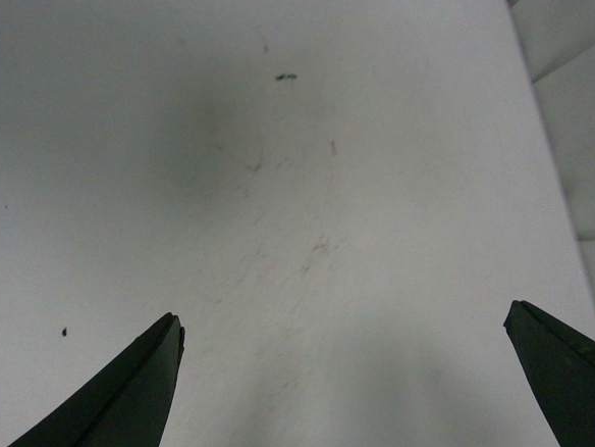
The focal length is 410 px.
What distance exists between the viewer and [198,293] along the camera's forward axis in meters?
0.215

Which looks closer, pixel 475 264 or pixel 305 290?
pixel 305 290

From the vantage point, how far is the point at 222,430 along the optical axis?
0.673 feet

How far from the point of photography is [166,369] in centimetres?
9.1

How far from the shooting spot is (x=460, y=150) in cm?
31.6

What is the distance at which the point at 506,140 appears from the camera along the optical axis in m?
0.340

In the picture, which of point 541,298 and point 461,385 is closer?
point 461,385

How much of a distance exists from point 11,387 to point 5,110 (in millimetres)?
131

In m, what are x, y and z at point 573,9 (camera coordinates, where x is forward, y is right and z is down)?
(0.329, 0.223, -0.173)

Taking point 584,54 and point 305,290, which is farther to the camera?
point 584,54

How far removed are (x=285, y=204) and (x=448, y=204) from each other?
12.9cm

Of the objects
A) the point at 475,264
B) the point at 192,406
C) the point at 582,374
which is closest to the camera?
the point at 582,374

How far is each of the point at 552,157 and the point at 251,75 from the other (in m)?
0.277

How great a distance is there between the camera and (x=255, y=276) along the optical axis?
0.230 metres

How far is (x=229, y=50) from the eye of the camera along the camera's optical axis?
0.842 ft

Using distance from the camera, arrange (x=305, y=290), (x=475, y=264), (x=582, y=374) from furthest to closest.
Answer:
(x=475, y=264)
(x=305, y=290)
(x=582, y=374)

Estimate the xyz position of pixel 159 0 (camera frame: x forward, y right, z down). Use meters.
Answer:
(0.244, -0.084, -0.135)

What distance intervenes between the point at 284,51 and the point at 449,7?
0.174 m

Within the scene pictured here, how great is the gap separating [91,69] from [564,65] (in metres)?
0.357

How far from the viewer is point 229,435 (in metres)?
0.206

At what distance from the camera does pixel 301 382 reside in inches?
8.91

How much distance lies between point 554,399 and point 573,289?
0.299 m

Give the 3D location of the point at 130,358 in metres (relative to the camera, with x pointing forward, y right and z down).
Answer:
(0.082, -0.034, 0.028)
